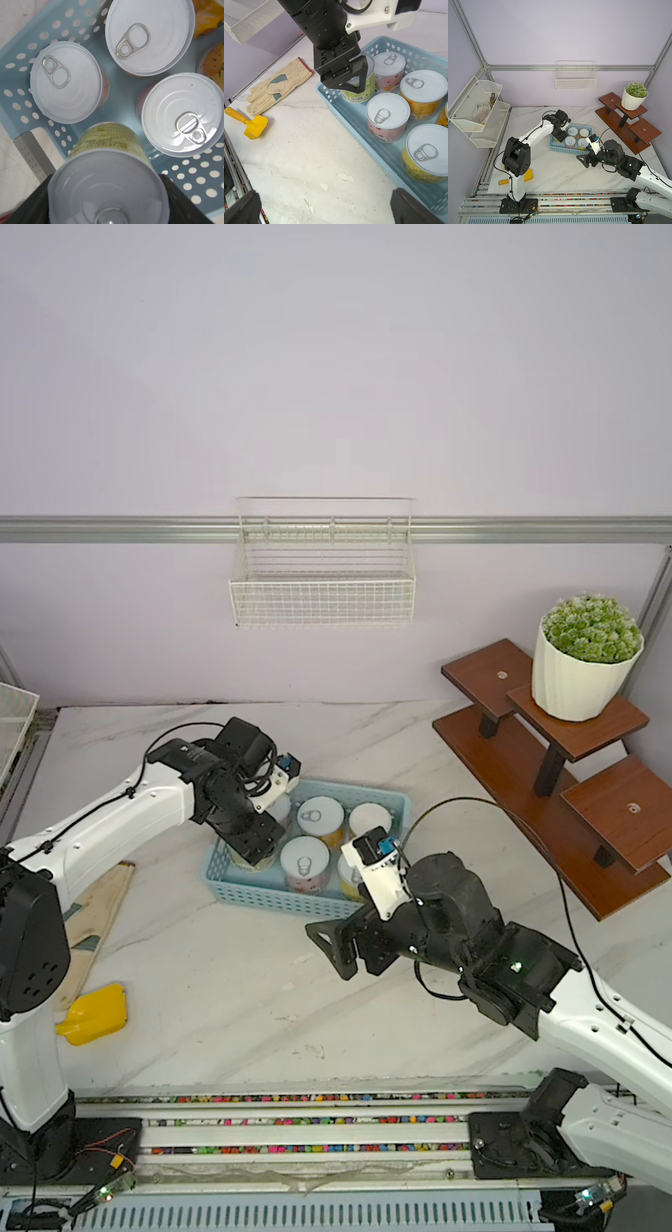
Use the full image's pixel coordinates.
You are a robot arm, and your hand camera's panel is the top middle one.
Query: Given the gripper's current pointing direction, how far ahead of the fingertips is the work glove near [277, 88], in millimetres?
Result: 398 mm
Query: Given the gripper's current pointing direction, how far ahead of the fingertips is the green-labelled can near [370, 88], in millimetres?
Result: 212 mm
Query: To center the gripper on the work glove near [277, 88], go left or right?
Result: left
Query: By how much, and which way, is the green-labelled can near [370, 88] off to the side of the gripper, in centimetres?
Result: 8.9 cm to the right
